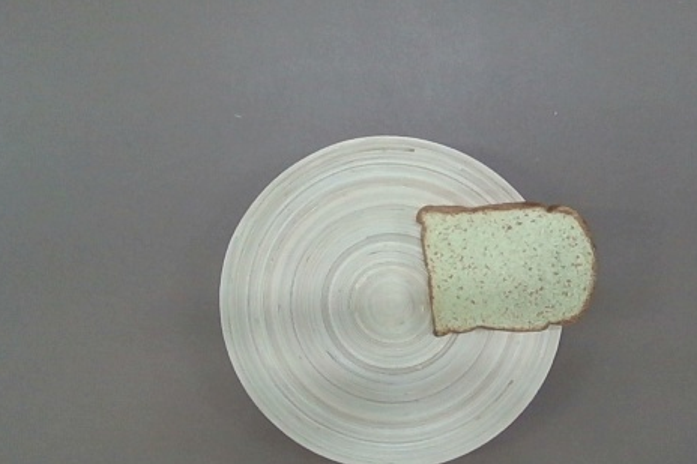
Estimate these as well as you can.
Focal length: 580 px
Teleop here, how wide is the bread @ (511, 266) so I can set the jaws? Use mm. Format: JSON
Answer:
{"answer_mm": 138}
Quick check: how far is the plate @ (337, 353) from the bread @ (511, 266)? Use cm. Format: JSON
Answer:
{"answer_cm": 17.9}
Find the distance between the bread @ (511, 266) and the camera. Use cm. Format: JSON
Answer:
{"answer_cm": 48.3}
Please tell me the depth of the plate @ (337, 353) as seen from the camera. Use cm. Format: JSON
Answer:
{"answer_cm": 53.7}
